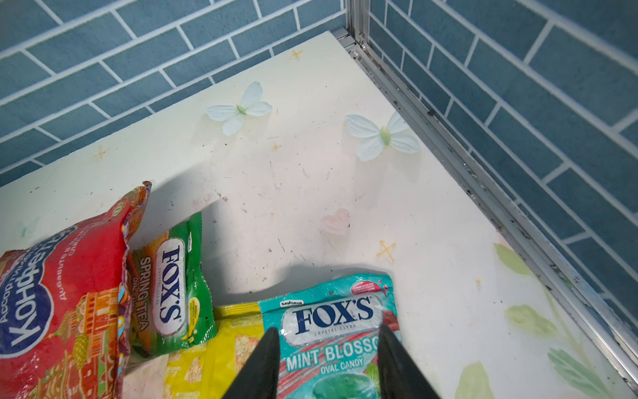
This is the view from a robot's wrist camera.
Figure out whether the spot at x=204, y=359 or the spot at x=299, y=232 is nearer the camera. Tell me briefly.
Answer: The spot at x=204, y=359, by the look of it.
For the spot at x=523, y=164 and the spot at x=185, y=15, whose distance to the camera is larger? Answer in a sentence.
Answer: The more distant is the spot at x=185, y=15.
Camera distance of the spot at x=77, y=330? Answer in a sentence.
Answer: It's 18.5 cm away.
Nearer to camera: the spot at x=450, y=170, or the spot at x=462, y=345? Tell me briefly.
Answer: Closer: the spot at x=462, y=345
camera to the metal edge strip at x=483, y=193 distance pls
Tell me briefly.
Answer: Looks like 29.1 cm.
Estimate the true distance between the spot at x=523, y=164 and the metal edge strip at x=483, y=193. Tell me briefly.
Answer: Around 4.9 cm, point to point.
